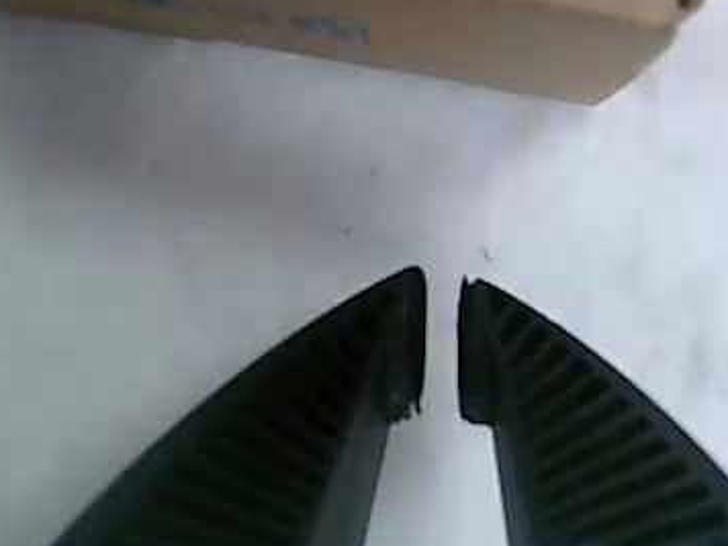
(1) How much is the distance from the surface at (x=66, y=270) to the surface at (x=322, y=115)?
Solution: Measured point to point, the surface at (x=66, y=270) and the surface at (x=322, y=115) are 51 millimeters apart.
(2) Is the separation between the surface at (x=91, y=195) and the camera under 110 millimeters? True or false?
Solution: false
(3) Between the surface at (x=305, y=248) and the surface at (x=328, y=330), what's the distance?
Solution: Going straight from the surface at (x=305, y=248) to the surface at (x=328, y=330) covers 39 millimeters.
(4) Determine whether the surface at (x=432, y=352) is located at a distance greater than 400 millimeters from the camera. True or false?
Solution: false
(5) What's the straight distance from the surface at (x=91, y=195) over to the surface at (x=432, y=352)?
Solution: The distance from the surface at (x=91, y=195) to the surface at (x=432, y=352) is 65 millimeters.
